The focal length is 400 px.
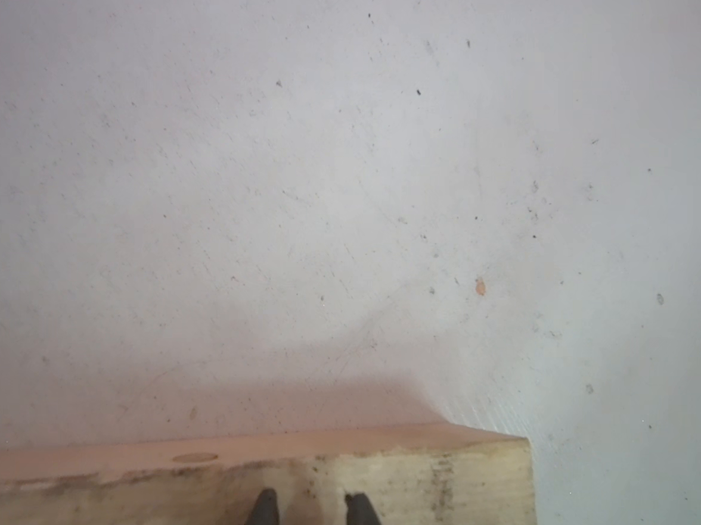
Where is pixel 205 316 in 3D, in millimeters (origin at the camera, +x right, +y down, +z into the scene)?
(-47, 16, 123)

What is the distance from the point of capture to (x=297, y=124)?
151mm

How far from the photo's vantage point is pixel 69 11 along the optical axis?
12.2cm

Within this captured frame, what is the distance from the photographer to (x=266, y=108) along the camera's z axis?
0.479ft

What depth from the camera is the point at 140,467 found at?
8.0 cm

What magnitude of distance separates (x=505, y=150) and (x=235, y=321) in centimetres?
14.5

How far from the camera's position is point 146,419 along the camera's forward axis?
11.0cm

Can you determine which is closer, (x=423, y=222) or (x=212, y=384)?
(x=212, y=384)

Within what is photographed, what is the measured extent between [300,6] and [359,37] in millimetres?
26

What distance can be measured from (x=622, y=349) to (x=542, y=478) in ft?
0.253

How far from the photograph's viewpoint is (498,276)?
0.595ft

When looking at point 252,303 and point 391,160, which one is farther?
point 391,160

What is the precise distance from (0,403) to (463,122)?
0.635ft

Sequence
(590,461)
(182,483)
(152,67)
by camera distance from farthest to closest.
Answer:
(590,461), (152,67), (182,483)

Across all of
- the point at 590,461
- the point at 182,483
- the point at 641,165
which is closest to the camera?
the point at 182,483

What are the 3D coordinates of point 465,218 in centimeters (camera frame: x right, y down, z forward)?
(4.8, -1.7, 17.9)

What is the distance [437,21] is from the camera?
0.192 meters

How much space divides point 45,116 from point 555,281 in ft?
0.686

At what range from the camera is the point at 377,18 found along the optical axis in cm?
17.7

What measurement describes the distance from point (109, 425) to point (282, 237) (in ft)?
0.252

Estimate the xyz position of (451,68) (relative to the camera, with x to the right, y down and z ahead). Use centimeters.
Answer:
(4.4, -8.1, 19.1)

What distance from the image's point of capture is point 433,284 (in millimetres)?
165
